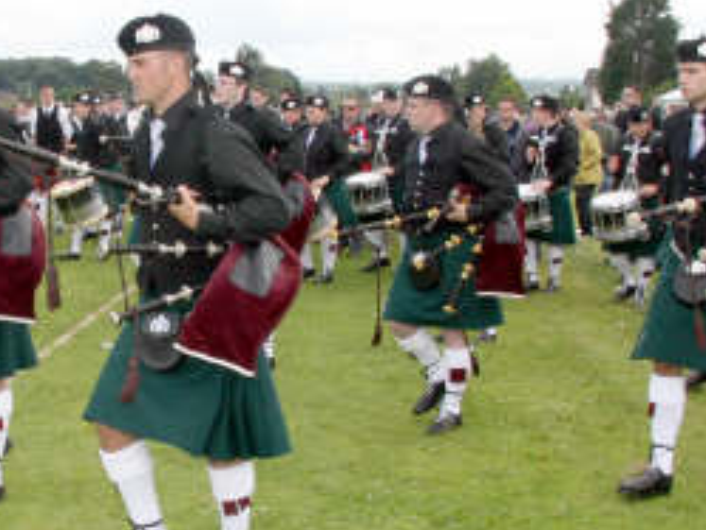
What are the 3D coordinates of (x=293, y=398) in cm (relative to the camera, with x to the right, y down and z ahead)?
(-45, 101, 907)

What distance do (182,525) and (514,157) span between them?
9700 millimetres

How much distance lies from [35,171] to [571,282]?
10255 mm

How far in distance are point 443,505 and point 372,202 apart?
602cm

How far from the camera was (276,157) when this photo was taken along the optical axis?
11.0 meters

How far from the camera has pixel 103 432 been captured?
4999 millimetres

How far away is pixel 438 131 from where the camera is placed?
826cm

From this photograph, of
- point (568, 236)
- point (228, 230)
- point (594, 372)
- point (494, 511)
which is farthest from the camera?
point (568, 236)

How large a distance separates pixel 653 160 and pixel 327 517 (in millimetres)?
6801

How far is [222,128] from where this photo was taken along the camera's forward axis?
481cm

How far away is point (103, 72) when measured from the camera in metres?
22.5

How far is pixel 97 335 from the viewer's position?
11.3 m

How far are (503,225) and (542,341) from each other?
335cm

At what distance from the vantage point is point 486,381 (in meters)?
9.70

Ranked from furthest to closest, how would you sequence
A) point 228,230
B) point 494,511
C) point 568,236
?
point 568,236, point 494,511, point 228,230

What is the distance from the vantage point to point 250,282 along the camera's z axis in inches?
184

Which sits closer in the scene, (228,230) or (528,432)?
(228,230)

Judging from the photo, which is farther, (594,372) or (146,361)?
(594,372)

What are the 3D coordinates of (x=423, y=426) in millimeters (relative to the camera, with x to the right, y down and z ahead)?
(477, 1104, 8301)

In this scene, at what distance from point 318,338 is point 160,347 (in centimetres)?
678

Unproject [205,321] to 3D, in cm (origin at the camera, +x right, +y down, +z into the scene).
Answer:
(-57, 22, 462)

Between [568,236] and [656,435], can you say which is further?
[568,236]

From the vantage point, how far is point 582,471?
718 cm
